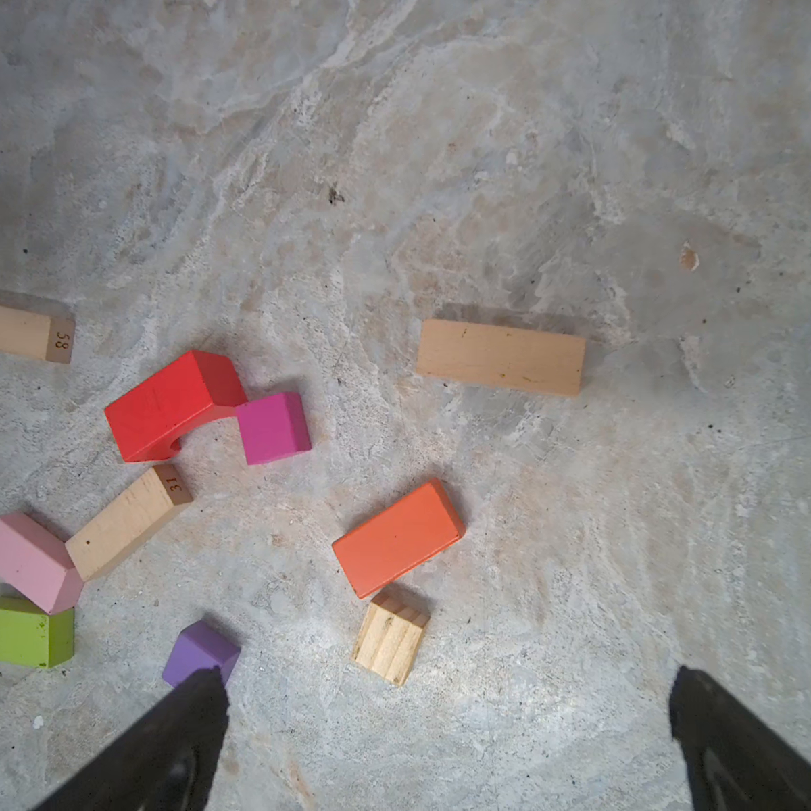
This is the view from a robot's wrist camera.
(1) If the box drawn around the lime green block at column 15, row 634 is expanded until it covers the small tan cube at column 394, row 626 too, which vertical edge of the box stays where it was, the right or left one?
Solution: Left
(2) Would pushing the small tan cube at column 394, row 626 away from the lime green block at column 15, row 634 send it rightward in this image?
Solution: Yes
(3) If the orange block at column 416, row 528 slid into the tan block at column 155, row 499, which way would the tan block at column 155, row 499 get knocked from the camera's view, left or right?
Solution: Left
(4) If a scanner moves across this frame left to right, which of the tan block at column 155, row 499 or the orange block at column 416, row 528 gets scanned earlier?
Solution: The tan block
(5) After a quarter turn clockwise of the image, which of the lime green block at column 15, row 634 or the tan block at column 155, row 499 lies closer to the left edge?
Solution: The lime green block
